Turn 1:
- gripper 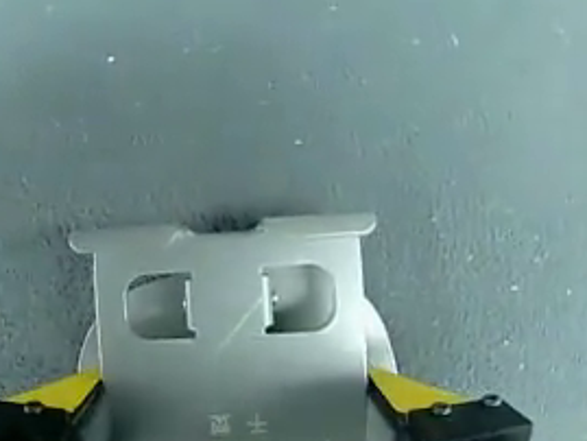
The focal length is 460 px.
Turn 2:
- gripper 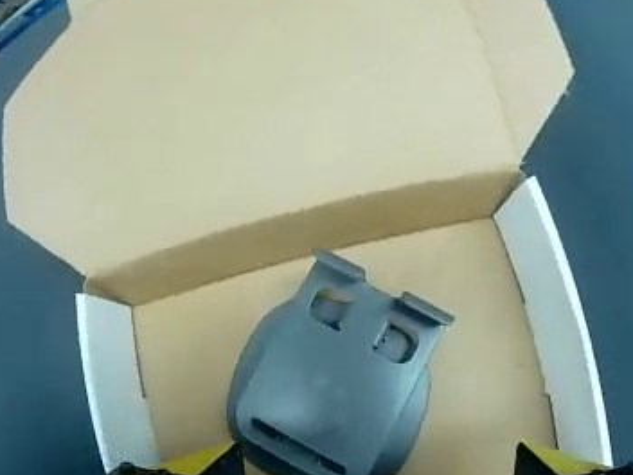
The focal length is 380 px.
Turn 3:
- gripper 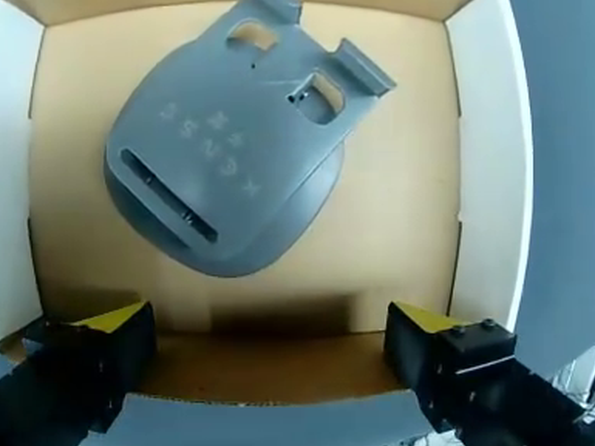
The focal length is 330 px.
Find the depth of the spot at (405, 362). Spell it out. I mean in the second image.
one hundred forty-one millimetres

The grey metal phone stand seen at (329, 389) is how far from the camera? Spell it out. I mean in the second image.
one hundred forty millimetres

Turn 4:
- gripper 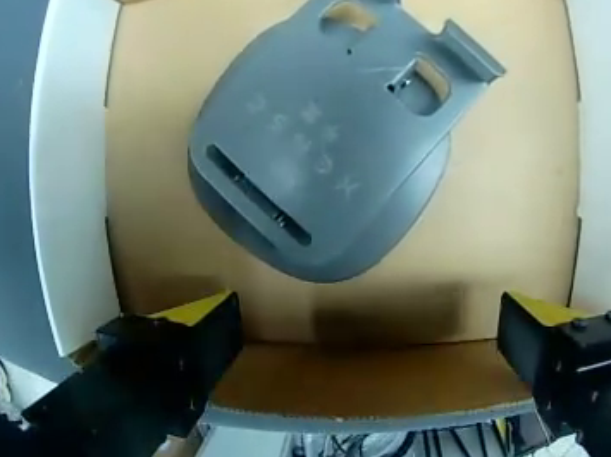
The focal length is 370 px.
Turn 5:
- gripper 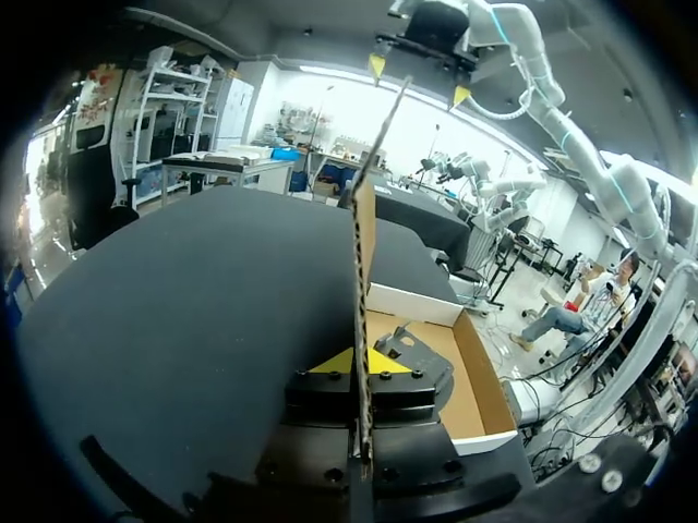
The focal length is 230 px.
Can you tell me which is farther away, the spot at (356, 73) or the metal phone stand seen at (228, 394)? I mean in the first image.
the spot at (356, 73)

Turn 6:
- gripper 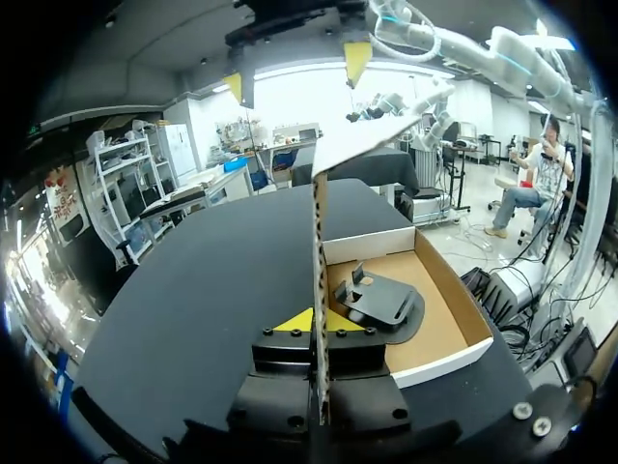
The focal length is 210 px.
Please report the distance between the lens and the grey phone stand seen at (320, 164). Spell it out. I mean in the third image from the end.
one hundred three millimetres

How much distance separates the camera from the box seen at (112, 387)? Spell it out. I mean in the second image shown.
one hundred forty millimetres

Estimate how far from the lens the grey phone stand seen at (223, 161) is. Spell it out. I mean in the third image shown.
one hundred three millimetres

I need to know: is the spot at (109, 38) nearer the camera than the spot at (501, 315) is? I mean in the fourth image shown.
no

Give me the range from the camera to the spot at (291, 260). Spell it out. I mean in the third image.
one hundred twenty-four millimetres

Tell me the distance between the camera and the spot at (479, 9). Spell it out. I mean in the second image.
one hundred forty-one millimetres

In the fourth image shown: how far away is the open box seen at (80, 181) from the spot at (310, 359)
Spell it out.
one hundred twelve millimetres

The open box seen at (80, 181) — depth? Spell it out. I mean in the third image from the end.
one hundred twenty-four millimetres

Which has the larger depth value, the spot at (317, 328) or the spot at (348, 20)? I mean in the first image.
the spot at (348, 20)

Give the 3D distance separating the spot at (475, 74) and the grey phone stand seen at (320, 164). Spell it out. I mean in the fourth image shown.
fifty-four millimetres

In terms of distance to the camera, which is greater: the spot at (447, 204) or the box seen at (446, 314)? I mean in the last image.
the spot at (447, 204)

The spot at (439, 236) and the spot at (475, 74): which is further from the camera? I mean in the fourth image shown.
the spot at (439, 236)

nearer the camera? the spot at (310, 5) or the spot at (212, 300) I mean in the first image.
the spot at (212, 300)

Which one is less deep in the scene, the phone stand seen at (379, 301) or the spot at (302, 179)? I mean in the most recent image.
the phone stand seen at (379, 301)

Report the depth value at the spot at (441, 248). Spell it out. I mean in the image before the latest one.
one thousand two hundred thirty-nine millimetres

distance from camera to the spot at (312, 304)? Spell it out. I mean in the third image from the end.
one hundred thirty-four millimetres

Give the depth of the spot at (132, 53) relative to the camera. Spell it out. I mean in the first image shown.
one hundred nineteen millimetres

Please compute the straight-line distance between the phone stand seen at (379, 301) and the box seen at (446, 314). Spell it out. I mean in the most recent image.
eighty-six millimetres

